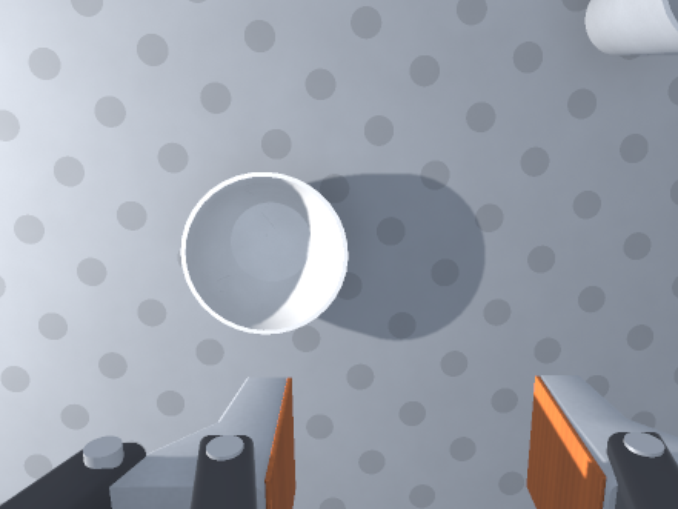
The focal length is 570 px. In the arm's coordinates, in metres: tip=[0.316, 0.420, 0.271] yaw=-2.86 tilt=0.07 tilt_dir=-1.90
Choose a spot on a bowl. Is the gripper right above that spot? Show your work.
Bowl: at (265, 252)
Where the gripper would land: (346, 197)
Offset right in the image: about -0.062 m
Offset up in the image: about -0.040 m
Image right, in the arm's axes = (cos(yaw), sin(yaw)) = (cos(-2.86), sin(-2.86)) = (-0.961, -0.278)
Image up, in the arm's axes = (-sin(yaw), cos(yaw)) = (0.278, -0.961)
Move = offset right * image right + offset up * image up = -0.062 * (-0.961, -0.278) + (-0.040) * (0.278, -0.961) = (0.048, 0.056) m
Goal = tip + move = (0.316, 0.420) + (0.048, 0.056) = (0.364, 0.476) m
Distance to move = sqrt(0.048^2 + 0.056^2) = 0.074 m
Lined up (within 0.02 m)? 0.074 >= 0.02, so no
